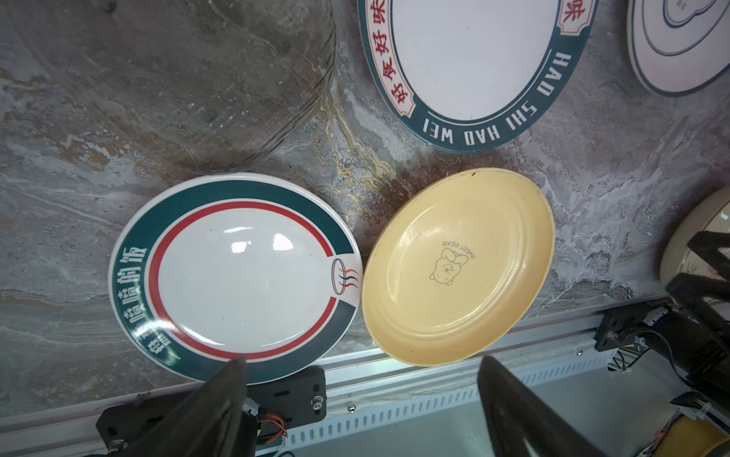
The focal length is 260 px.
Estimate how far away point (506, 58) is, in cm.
19.8
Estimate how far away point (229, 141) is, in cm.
17.6
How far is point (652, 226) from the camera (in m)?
0.33
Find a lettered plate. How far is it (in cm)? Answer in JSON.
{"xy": [237, 264], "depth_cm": 20.9}
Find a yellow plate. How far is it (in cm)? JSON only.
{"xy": [462, 254], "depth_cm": 26.5}
